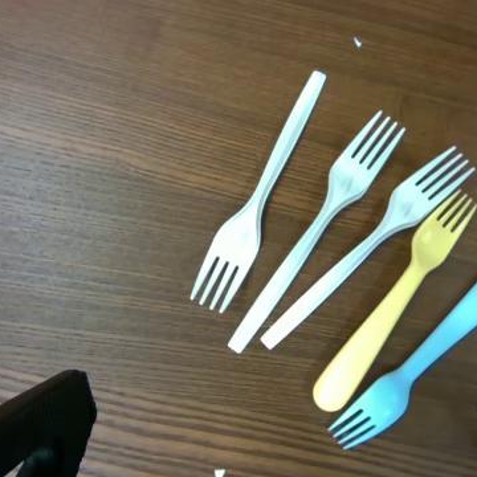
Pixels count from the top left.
### Which gripper side, right or left, should face the yellow fork near (403, 292) for a sideways push, as the camera sees it?
right

### Suppose a grasp at the current spot misses the yellow fork near (403, 292). Seen from the camera, which side of the empty grasp is the yellow fork near (403, 292) on, right or left?
right

### A crop window starts centred on the image; to move it farther from the blue fork near (437, 346), should it slide right or left?
left

